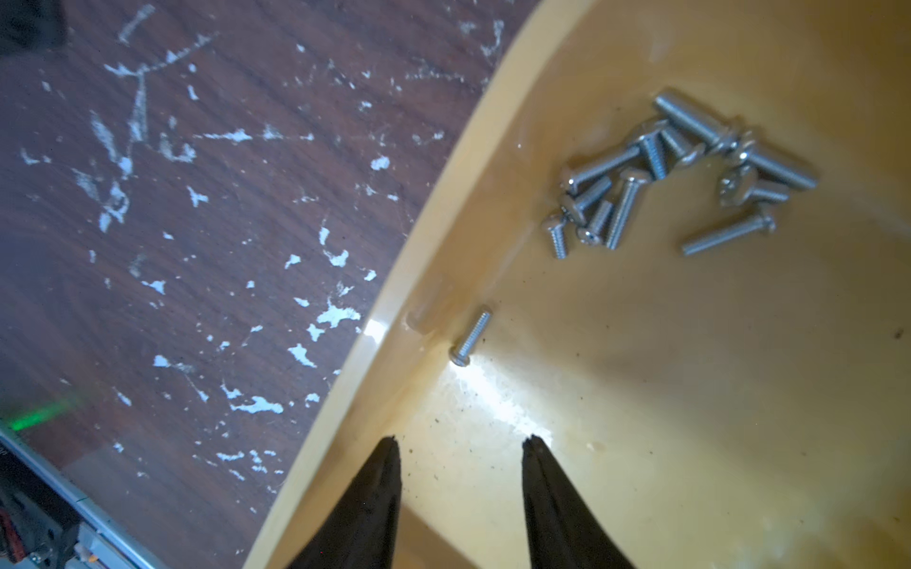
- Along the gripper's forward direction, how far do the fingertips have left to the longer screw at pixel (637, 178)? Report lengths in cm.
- ~3.9 centimetres
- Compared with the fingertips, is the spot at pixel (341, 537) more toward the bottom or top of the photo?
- bottom
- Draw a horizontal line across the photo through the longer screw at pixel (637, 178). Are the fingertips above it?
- no
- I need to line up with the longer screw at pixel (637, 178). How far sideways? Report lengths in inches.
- right 2.2 inches
